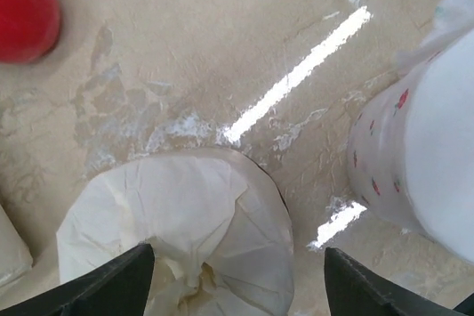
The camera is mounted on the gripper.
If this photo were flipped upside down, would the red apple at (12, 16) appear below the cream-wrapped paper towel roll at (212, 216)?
Yes
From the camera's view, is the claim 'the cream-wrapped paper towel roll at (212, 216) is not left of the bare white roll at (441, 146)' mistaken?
Yes
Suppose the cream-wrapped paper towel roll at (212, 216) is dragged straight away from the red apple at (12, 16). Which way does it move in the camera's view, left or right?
Right
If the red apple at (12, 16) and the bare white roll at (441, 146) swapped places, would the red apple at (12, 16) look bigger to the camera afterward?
Yes
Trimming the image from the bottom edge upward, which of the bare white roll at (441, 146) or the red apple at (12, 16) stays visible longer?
The red apple
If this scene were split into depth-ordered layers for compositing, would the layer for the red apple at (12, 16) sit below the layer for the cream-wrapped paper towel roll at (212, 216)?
Yes
